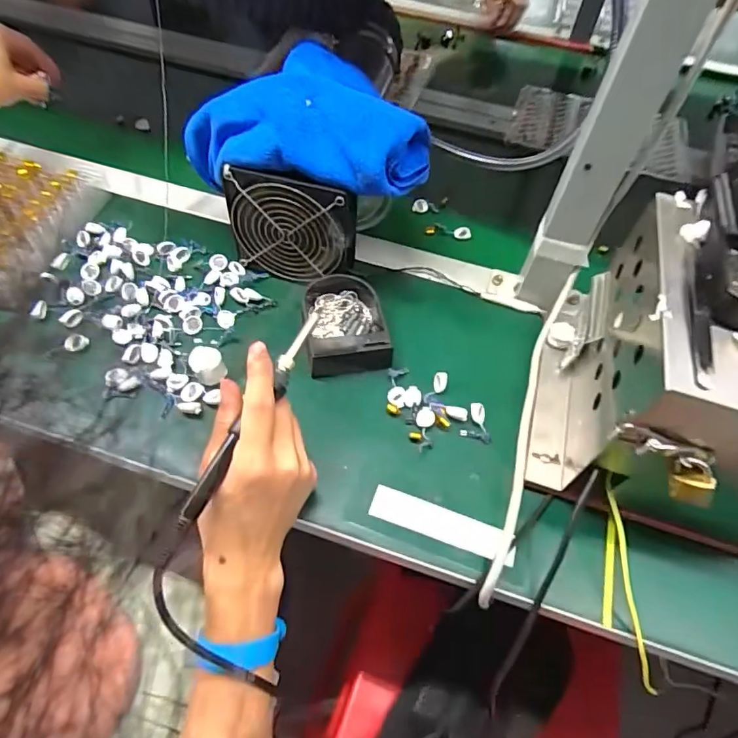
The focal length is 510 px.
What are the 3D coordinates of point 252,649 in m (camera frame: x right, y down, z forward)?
(-0.079, 0.189, 0.342)

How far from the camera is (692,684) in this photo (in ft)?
2.069

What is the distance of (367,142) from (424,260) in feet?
0.582

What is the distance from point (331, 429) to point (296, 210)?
206mm

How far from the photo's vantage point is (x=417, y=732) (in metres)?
0.519

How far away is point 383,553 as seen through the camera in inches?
15.31

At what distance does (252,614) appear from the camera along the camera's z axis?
13.83 inches

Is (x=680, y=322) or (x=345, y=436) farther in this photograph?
(x=345, y=436)

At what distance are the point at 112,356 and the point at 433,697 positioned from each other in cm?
46.8

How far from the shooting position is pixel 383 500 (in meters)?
0.406

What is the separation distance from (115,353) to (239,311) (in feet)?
0.394

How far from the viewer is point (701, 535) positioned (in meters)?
0.398

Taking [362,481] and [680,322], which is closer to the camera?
[680,322]

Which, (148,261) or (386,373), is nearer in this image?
(386,373)

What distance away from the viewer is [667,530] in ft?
1.329

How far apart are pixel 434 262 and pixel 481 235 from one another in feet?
0.300

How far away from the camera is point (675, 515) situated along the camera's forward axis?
394 millimetres

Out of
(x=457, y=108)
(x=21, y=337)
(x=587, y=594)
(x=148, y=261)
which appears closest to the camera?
(x=587, y=594)

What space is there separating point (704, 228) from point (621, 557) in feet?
0.813

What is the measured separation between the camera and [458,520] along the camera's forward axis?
0.401 meters

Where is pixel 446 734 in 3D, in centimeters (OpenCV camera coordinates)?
(7.8, 37.0, 51.2)

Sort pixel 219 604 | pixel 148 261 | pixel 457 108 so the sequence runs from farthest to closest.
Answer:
1. pixel 457 108
2. pixel 148 261
3. pixel 219 604

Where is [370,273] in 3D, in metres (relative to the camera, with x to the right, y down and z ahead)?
(0.002, -0.106, 0.562)
